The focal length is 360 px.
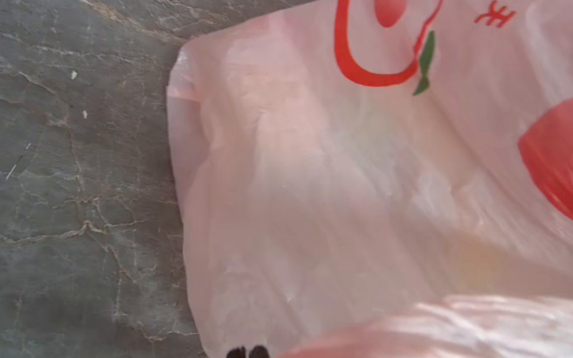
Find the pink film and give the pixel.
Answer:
[463,187]

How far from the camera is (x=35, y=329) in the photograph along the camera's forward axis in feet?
0.604

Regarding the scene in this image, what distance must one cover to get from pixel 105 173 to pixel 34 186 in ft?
0.139

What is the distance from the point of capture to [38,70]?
22.5cm

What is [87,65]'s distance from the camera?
248 millimetres

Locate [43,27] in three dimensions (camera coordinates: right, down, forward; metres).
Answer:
(-0.173, -0.101, 0.237)

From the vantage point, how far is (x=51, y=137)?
0.218 m

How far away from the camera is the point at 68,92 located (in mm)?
234

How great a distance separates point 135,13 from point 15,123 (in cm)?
13.2

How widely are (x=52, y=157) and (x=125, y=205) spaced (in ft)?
0.175

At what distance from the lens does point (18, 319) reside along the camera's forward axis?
0.594 feet

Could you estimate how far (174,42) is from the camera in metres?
0.303

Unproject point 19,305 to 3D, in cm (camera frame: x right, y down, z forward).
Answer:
(-14.4, 6.3, 18.3)

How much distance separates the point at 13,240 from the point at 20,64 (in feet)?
0.360

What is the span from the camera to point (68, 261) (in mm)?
204

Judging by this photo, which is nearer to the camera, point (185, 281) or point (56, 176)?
point (56, 176)

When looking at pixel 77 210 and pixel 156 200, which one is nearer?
pixel 77 210
